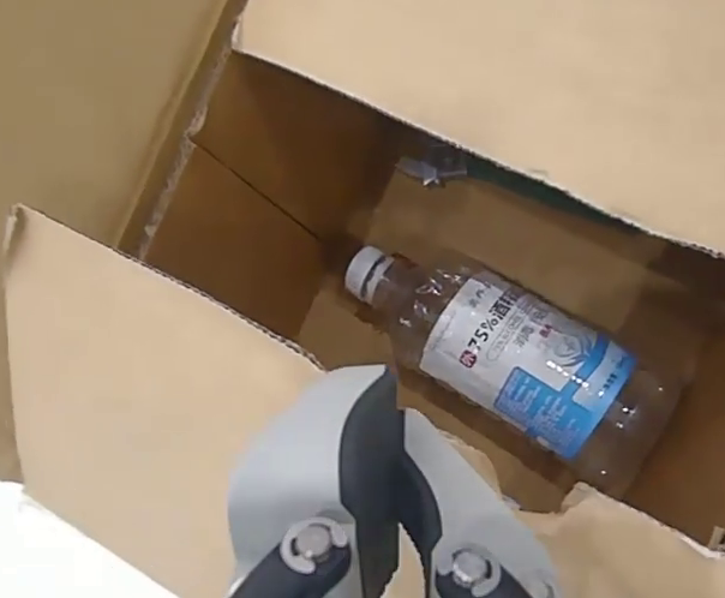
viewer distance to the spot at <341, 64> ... 0.209 m
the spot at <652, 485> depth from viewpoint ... 0.243 m
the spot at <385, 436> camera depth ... 0.107 m
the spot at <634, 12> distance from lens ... 0.183 m
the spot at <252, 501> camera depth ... 0.095 m
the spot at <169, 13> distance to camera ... 0.221 m
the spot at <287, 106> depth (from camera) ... 0.275 m
